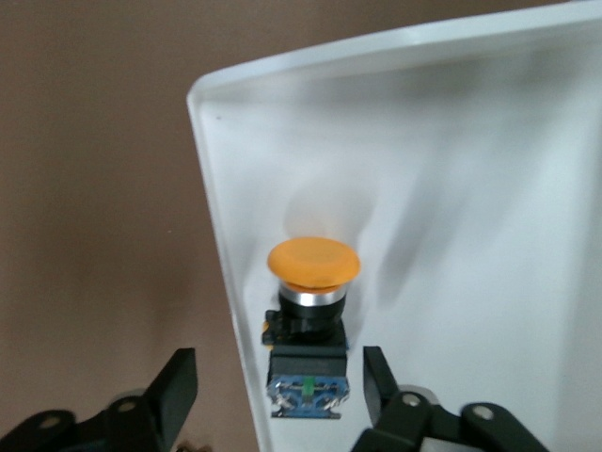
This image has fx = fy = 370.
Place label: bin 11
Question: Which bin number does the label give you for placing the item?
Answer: The label gives bin 11.

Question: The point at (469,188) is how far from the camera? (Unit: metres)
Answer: 0.172m

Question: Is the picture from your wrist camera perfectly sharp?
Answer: No, the picture looks somewhat soft and slightly blurred.

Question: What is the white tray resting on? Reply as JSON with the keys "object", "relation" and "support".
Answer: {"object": "white tray", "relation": "on", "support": "brown surface"}

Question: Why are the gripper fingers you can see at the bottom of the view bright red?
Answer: They aren't bright red; the gripper fingers at the bottom are black.

